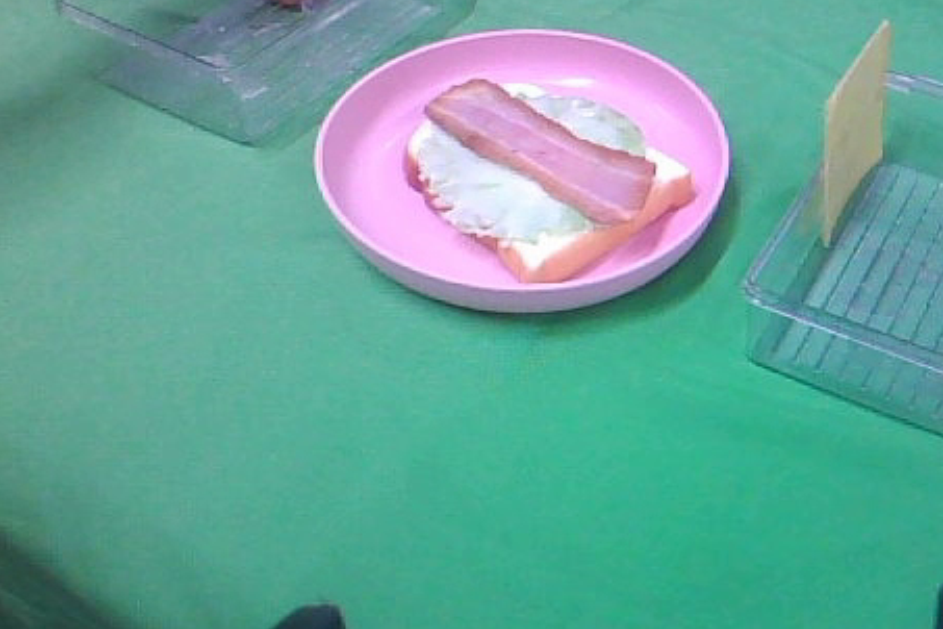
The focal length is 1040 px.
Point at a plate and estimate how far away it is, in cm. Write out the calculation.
Position in the image: (386, 219)
Edges: (317, 170), (727, 170)
Span in the image = 727 - 317 = 410 px
Real span: about 20.1 cm
Distance = focal length * real span / span in the image = 1040 * 20.1 / 410 = 51.0 cm
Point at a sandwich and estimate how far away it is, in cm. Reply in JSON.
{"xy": [542, 173], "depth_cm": 50.2}
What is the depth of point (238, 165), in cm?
54.9
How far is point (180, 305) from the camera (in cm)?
48.3
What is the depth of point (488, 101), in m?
0.536
